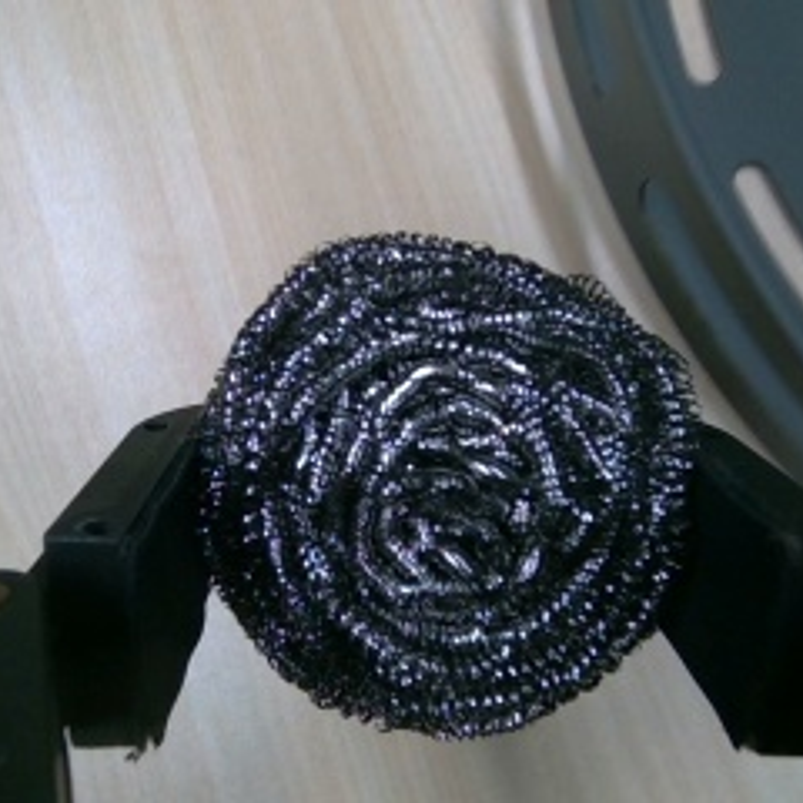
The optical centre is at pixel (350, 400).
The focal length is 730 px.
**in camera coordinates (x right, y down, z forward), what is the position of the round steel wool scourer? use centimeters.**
(0.9, 0.3, 6.4)

